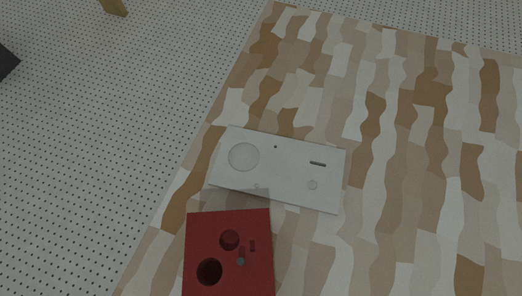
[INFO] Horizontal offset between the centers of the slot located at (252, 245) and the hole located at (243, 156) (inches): 6
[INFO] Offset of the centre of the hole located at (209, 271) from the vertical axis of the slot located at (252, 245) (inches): 2
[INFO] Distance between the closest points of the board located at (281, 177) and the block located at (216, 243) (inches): 1
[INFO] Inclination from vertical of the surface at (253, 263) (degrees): 90
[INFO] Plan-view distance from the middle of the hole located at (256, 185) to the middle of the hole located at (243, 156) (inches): 2
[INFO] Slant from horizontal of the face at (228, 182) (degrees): 0
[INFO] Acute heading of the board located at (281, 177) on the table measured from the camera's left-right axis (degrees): 14
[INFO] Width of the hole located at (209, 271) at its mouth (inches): 1
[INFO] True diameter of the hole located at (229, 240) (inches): 1
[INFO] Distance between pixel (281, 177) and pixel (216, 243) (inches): 6
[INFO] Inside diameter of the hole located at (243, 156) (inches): 2
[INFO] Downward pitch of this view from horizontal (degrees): 65
